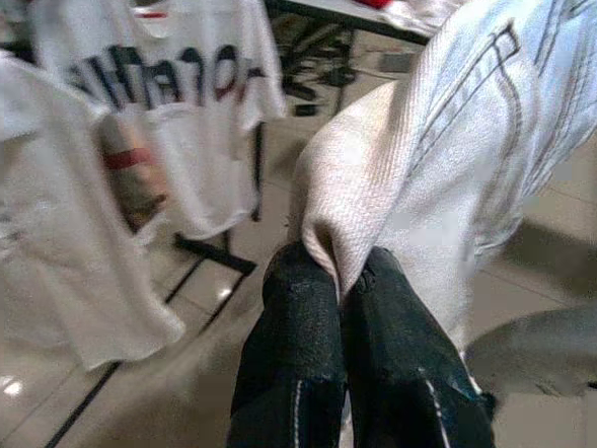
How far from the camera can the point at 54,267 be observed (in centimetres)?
59.6

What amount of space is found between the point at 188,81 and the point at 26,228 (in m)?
0.36

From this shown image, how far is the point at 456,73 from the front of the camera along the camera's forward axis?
10.5cm

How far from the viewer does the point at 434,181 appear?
11.5cm

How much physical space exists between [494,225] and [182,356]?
3.023ft

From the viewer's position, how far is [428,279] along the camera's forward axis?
12.9 centimetres

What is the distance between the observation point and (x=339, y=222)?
0.246 ft

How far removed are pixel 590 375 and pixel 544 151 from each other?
1.290ft

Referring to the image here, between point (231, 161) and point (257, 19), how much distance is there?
0.28 metres

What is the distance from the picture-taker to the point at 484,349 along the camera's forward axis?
57.1cm

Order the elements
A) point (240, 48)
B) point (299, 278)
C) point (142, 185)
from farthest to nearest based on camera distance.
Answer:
point (240, 48)
point (142, 185)
point (299, 278)

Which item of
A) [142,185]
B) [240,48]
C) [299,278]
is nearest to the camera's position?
[299,278]

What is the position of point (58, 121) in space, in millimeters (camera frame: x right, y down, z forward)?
(-277, -119, 471)

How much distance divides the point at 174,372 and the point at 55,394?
254mm

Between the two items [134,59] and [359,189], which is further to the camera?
[134,59]

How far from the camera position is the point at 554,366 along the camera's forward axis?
1.562 feet

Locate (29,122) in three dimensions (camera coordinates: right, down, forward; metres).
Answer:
(-0.301, -0.114, 0.457)

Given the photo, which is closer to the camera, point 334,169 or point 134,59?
point 334,169

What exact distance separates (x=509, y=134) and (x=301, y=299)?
0.346 feet

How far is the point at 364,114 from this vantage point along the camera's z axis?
0.10 m

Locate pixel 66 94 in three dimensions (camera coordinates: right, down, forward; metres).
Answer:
(-0.259, -0.144, 0.455)

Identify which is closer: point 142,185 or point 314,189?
point 314,189

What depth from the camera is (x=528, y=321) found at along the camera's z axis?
523 mm
